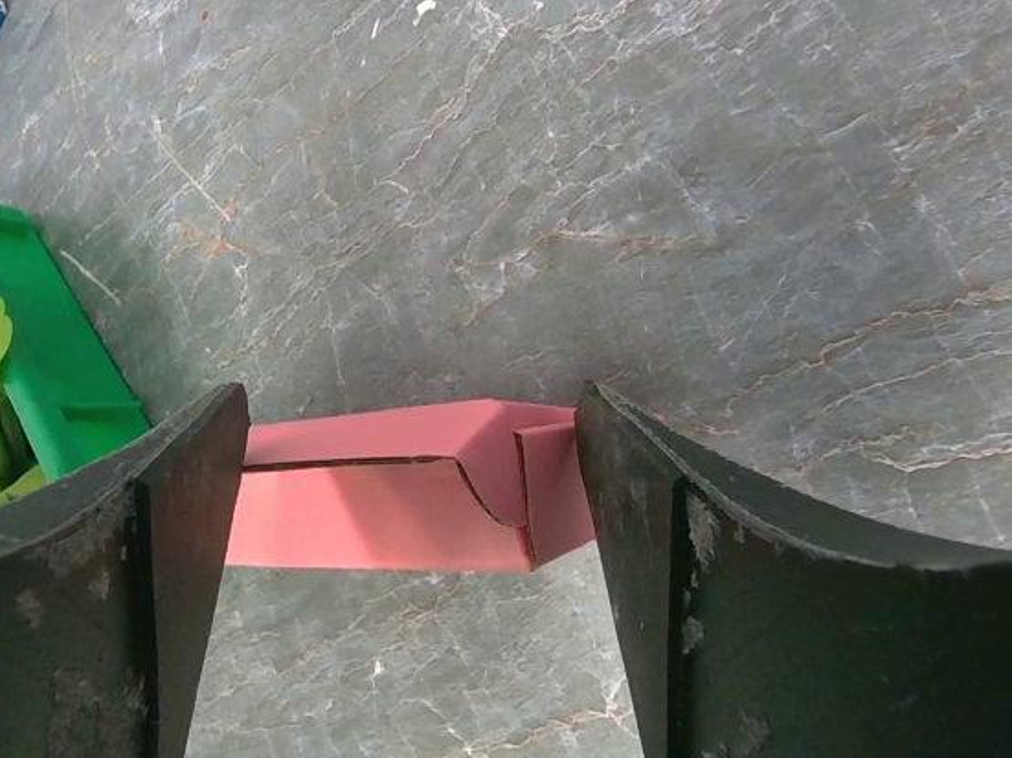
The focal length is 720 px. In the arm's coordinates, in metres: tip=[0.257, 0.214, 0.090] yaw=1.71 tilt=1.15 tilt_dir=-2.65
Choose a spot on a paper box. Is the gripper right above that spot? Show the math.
Paper box: pixel (447, 487)
Spot straight below the gripper: (432, 406)
Gap right in the image ≈ 0.011 m
Gap up in the image ≈ -0.016 m
Image right, in the arm's axes = (cos(yaw), sin(yaw)) = (cos(1.71), sin(1.71)) = (-0.139, 0.990)
Image up, in the arm's axes = (-sin(yaw), cos(yaw)) = (-0.990, -0.139)
Move = gap right × image right + gap up × image up = 0.011 × (-0.139, 0.990) + (-0.016) × (-0.990, -0.139) = (0.014, 0.013) m
Goal = tip + move = (0.257, 0.214) + (0.014, 0.013) = (0.271, 0.227) m
Distance to move = √(0.014² + 0.013²) = 0.019 m
Lined up (within 0.02 m)? 0.019 < 0.02, so yes
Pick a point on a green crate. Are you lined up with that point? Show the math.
Green crate: pixel (79, 413)
Spot straight below the gripper: (432, 406)
Gap right in the image ≈ -0.201 m
Gap up in the image ≈ 0.002 m
Image right, in the arm's axes = (cos(yaw), sin(yaw)) = (cos(1.71), sin(1.71)) = (-0.139, 0.990)
Image up, in the arm's axes = (-sin(yaw), cos(yaw)) = (-0.990, -0.139)
Move = gap right × image right + gap up × image up = -0.201 × (-0.139, 0.990) + 0.002 × (-0.990, -0.139) = (0.026, -0.199) m
Goal = tip + move = (0.257, 0.214) + (0.026, -0.199) = (0.283, 0.015) m
Distance to move = √(0.026² + (-0.199)²) = 0.201 m
Lined up (within 0.02 m)? 0.201 ≥ 0.02, so no
